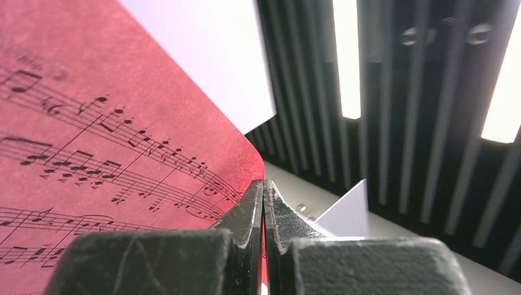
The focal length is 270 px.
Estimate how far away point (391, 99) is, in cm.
166.6
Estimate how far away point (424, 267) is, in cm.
3.1
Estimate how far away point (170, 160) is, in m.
0.121
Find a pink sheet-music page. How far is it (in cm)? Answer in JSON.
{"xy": [127, 158], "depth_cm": 10.7}
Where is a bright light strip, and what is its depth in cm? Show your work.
Pixel: (349, 112)
Edges: (337, 60), (358, 58)
Apparent span = √((358 − 337)² + (60 − 58)²) = 21 px
Physical span ≈ 13.4 cm
Distance from the camera = focal length × physical span / apparent span = 270 × 13.4 / 21 = 172.3 cm
